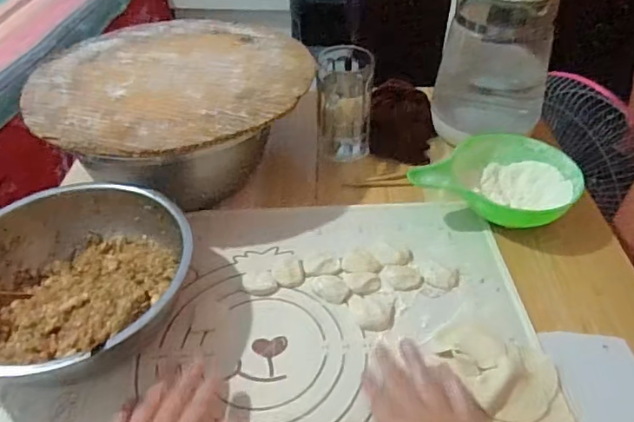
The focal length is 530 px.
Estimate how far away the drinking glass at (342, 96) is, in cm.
71.0
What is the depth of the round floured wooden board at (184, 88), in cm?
67.8
